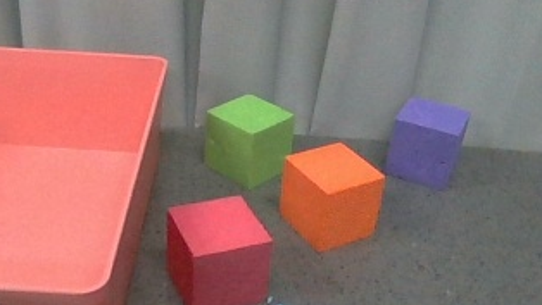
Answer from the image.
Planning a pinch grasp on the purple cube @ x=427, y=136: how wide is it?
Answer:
Approximately 6.6 cm
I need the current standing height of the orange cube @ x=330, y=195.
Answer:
Approximately 6.1 cm
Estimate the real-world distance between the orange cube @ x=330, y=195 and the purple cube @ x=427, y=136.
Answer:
Approximately 16.2 cm
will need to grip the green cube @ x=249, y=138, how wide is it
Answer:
Approximately 8.1 cm
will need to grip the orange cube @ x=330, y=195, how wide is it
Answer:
Approximately 8.5 cm
